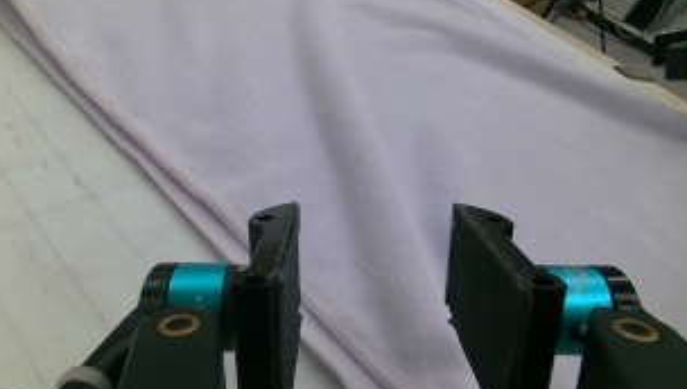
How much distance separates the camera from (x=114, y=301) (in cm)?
14.2

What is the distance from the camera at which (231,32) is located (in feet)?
0.946

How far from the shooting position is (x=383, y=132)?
0.840ft

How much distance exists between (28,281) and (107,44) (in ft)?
0.474

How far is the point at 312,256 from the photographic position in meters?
0.179

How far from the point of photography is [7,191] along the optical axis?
15.9cm

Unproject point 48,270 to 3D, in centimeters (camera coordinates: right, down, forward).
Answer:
(-8.9, 2.3, 14.3)

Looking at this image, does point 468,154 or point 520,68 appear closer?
point 468,154

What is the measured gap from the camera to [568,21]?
9.358 ft

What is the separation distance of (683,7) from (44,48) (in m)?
3.615

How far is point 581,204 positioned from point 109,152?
232mm

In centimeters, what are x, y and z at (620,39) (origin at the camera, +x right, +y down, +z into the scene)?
(161.6, -90.2, 295.5)

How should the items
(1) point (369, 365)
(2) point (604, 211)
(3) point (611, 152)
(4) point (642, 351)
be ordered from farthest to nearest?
(3) point (611, 152) → (2) point (604, 211) → (1) point (369, 365) → (4) point (642, 351)

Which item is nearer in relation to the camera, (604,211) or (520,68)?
(604,211)

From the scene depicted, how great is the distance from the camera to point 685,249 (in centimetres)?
26.5

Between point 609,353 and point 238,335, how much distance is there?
5.2 centimetres

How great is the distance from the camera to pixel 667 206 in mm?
294

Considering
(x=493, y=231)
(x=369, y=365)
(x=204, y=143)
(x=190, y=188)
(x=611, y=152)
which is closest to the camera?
(x=493, y=231)

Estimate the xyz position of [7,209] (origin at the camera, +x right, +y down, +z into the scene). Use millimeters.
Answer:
(-109, 5, 154)

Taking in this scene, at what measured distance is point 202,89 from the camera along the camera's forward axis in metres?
0.237

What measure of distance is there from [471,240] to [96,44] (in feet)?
0.721

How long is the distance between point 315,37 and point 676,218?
0.242 meters

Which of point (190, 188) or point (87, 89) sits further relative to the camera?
point (87, 89)
